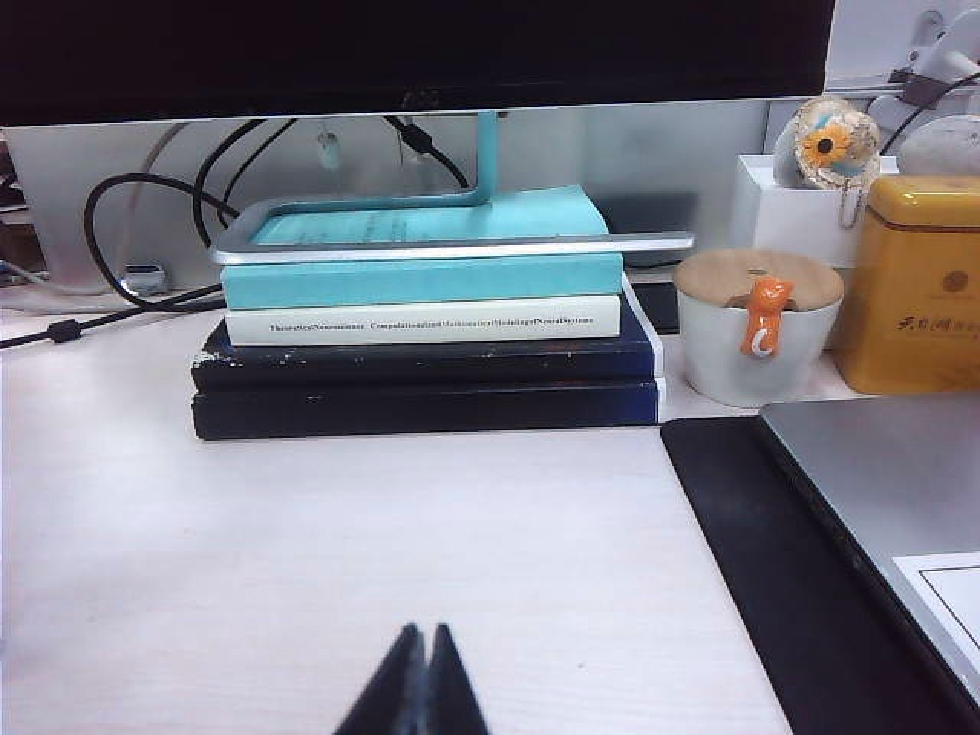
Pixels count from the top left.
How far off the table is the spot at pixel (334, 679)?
Around 0mm
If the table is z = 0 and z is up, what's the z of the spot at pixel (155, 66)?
Around 211mm
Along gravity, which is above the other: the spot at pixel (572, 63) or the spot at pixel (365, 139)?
The spot at pixel (572, 63)
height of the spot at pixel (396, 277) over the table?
Around 89mm
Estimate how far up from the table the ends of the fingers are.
Around 163mm
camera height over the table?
Around 240mm
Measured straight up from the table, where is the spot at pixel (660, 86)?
Around 191mm
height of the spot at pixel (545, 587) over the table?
Around 0mm
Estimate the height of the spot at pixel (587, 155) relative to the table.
Around 119mm
